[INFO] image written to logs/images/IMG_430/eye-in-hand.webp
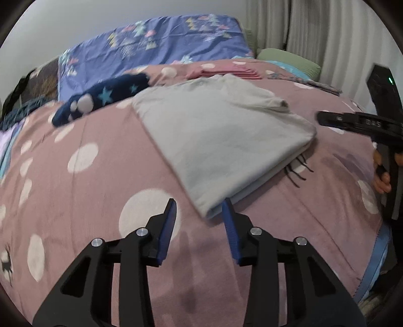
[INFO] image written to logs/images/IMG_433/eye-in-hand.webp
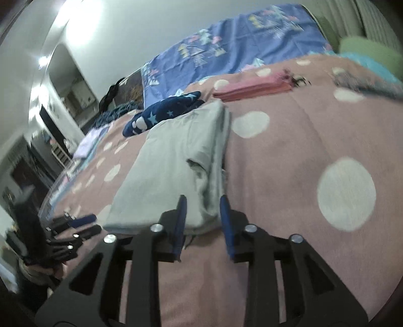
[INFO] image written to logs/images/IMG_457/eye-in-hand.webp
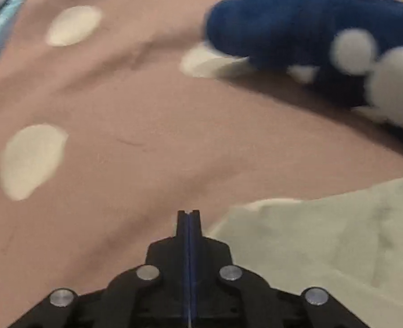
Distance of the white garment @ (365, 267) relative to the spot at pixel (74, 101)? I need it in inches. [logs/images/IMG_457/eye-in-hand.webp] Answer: 9.3 inches
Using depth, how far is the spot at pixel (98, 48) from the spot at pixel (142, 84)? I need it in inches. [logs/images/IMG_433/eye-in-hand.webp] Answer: 39.8 inches
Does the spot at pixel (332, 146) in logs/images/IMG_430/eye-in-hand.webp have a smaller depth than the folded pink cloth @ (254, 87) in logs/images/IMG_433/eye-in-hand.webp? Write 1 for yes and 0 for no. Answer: 1
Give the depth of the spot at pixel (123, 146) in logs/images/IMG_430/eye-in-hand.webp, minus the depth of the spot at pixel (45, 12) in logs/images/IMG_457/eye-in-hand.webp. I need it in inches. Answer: -2.2 inches
